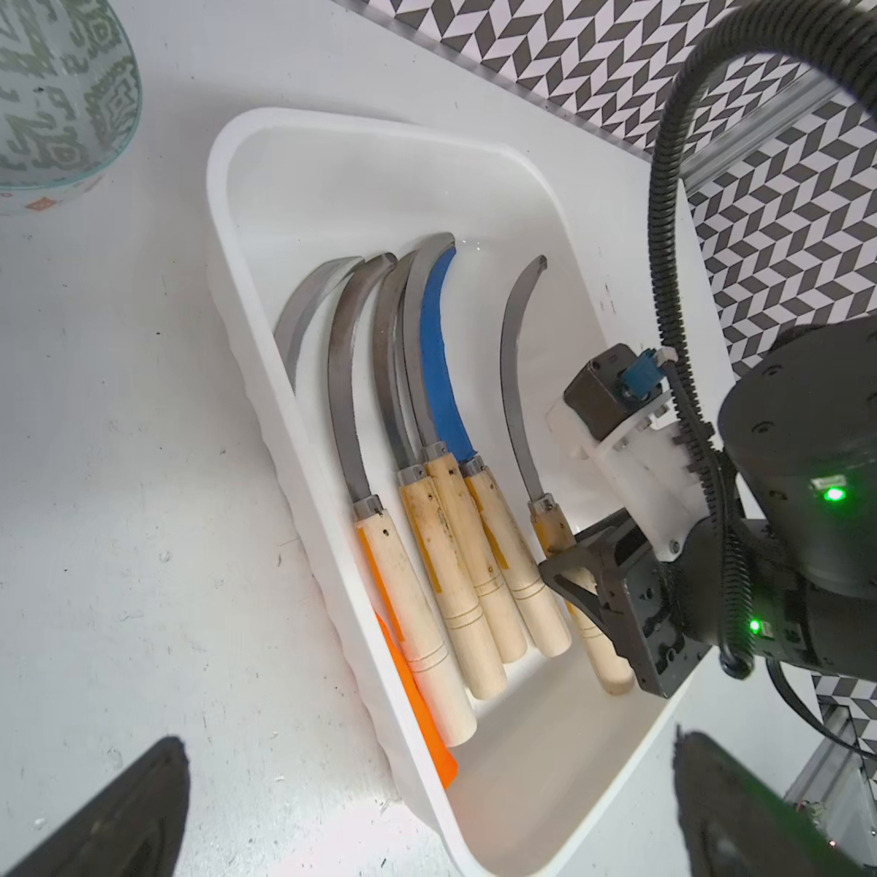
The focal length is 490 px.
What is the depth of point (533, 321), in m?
0.391
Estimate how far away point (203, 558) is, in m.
0.237
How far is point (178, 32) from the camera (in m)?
0.283
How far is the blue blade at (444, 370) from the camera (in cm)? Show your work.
Actual size: about 13.2 cm
Edges: (434, 264), (453, 454)
Size in pixels = sqrt((453 - 434)^2 + (454 - 264)^2) = 191 px
Depth = focal length * actual size / size in pixels = 490 * 13.2 / 191 = 33.9 cm
